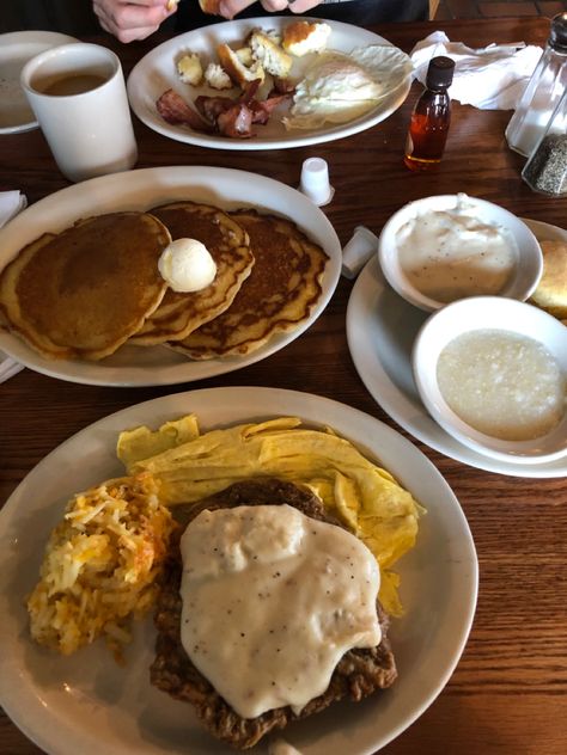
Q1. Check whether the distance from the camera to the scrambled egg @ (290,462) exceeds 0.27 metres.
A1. Yes.

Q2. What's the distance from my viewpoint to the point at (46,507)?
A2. Close to 0.626 metres.

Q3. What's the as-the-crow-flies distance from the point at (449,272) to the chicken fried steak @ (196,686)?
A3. It's about 0.370 metres.

